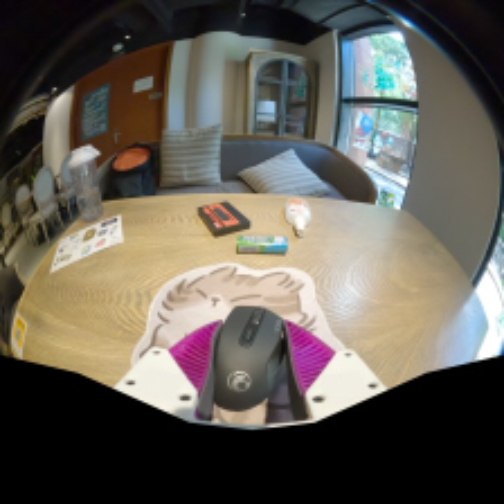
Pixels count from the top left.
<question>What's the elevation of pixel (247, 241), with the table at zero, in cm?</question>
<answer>around 1.6 cm</answer>
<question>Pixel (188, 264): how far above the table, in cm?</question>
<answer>around 0.0 cm</answer>
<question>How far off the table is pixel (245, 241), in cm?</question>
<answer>around 1.5 cm</answer>
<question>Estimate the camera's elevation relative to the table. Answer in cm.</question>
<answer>around 20.7 cm</answer>
